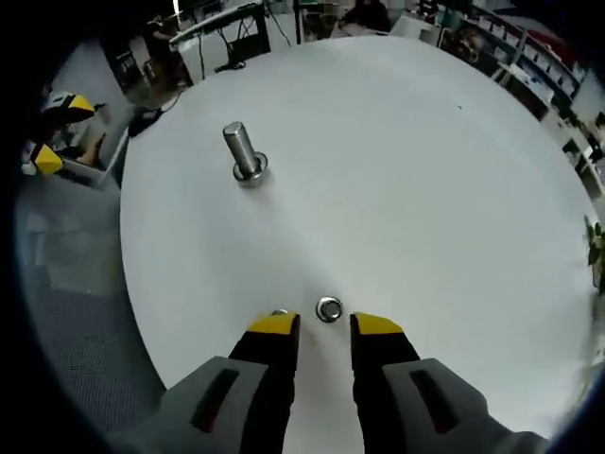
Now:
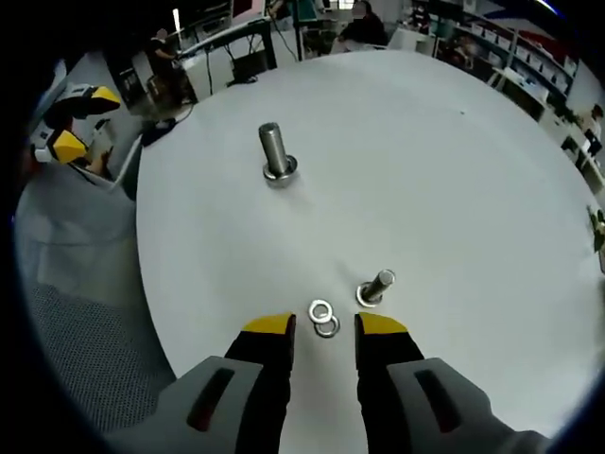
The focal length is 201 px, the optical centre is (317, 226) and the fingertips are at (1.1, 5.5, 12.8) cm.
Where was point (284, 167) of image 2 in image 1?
[253, 167]
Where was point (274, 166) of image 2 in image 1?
[243, 166]
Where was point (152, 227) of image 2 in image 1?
[134, 225]
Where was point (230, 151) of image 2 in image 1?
[207, 146]
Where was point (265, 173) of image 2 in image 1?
[235, 173]
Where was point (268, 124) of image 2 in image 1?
[233, 124]
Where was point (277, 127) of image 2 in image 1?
[242, 127]
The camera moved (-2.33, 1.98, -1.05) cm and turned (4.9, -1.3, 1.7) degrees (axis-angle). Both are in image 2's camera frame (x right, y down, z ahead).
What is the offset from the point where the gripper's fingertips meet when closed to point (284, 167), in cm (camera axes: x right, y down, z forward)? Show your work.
In image 1: (253, 167)
Lens distortion: too large to triangulate
Depth by eye ≈ 18.9 cm
Right of the camera ≈ -3.3 cm
Down from the camera ≈ -5.8 cm
From the fingertips = (right, down, depth) - fingertips = (-3.3, -5.8, 18.9) - (1.1, 5.5, 12.8) = (-4.4, -11.3, 6.1) cm
Between the fingers? no
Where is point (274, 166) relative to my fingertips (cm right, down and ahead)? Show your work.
In image 1: (243, 166)
Lens distortion: too large to triangulate
Depth by eye ≈ 18.5 cm
Right of the camera ≈ -4.1 cm
Down from the camera ≈ -5.8 cm
From the fingertips = (right, down, depth) - fingertips = (-4.1, -5.8, 18.5) - (1.1, 5.5, 12.8) = (-5.2, -11.3, 5.7) cm
Between the fingers? no
